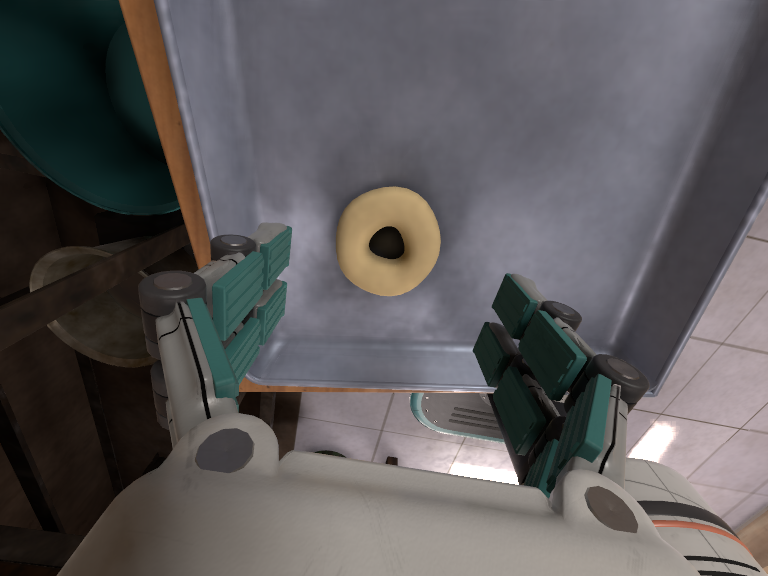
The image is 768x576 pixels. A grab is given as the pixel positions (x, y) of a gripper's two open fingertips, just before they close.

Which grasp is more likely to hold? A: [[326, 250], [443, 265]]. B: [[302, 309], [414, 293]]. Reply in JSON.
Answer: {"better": "A", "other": "slips"}

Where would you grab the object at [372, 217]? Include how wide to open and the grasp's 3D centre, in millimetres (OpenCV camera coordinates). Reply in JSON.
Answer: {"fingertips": [[323, 237], [451, 241]], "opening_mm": 89, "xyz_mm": [2, -34, 220]}

